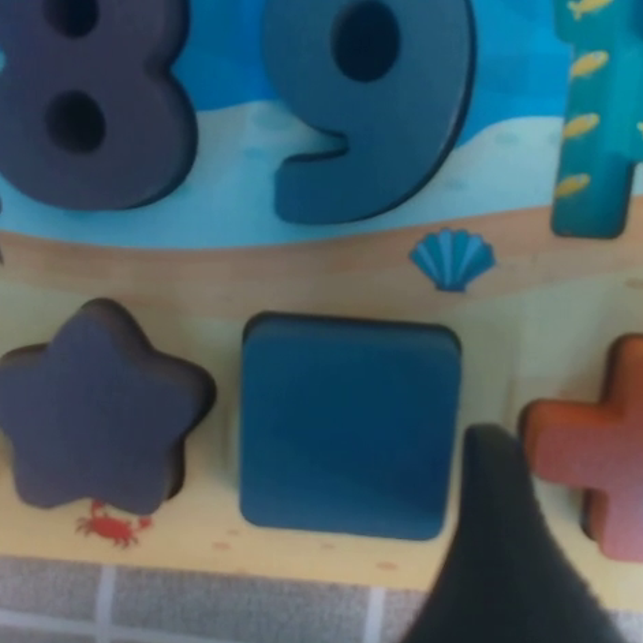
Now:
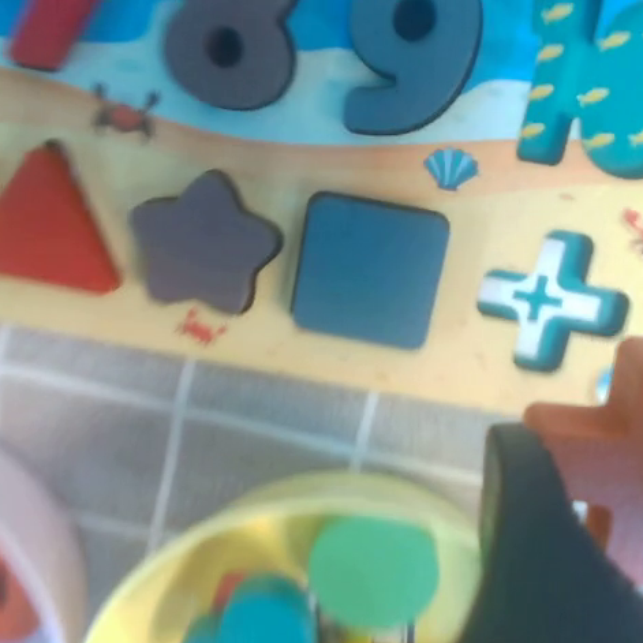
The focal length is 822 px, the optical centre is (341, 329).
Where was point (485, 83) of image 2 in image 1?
[490, 128]
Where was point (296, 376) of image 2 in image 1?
[262, 575]
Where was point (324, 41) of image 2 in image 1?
[234, 93]
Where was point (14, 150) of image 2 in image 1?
out of view
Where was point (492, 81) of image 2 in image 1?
[500, 122]
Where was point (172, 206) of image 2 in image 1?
[37, 365]
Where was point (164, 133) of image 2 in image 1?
[15, 254]
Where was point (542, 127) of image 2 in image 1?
[588, 179]
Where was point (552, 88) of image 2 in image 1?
[596, 118]
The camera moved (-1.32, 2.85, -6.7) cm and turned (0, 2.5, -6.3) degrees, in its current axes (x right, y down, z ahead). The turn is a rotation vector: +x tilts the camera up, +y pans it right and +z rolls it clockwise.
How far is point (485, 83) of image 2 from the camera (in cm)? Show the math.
In image 1: (490, 128)
Lens distortion: small
With the camera's turn undone = (490, 128) rotated by (0, -2.5, 6.3) degrees = (474, 145)
Disparity in y = 145 - 83 = 62 px
Pixels from centre = 145 - 329 = -184 px
Depth = (focal length · move down - pixels from centre · move ahead) / disparity = (822 · 2.85 - (-184) · (-6.7)) / 62 = (2342.7 - 1232.8) / 62 = 1109.9 / 62 = 17.9 cm
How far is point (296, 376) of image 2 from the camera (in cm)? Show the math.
In image 1: (262, 575)
Lens distortion: small
With the camera's turn undone = (262, 575) rotated by (0, -2.5, 6.3) degrees = (199, 564)
Disparity in y = 564 - 376 = 188 px
Pixels from centre = 564 - 329 = 235 px
Depth = (focal length · move down - pixels from centre · move ahead) / disparity = (822 · 2.85 - 235 · (-6.7)) / 188 = (2342.7 - (-1574.5)) / 188 = 3917.2 / 188 = 20.8 cm
